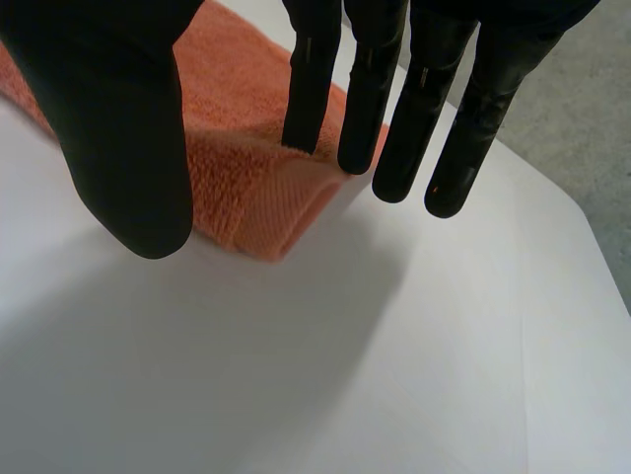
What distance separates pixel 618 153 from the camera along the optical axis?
519 millimetres

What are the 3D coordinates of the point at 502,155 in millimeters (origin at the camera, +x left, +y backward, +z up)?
(-249, -505, 102)

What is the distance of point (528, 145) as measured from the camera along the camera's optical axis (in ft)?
1.831

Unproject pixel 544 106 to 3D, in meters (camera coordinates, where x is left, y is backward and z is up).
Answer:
(-0.321, -0.531, 0.176)

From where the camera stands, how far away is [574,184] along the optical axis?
1.823 ft

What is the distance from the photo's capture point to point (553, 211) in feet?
1.420

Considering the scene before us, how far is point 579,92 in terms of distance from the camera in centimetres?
50.8

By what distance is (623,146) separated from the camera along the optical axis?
1.684ft

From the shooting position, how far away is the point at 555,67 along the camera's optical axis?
0.508 meters

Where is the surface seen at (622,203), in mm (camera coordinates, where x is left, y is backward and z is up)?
(-437, -541, 42)

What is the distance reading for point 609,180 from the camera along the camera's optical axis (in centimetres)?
53.5

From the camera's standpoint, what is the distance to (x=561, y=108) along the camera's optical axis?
523 millimetres
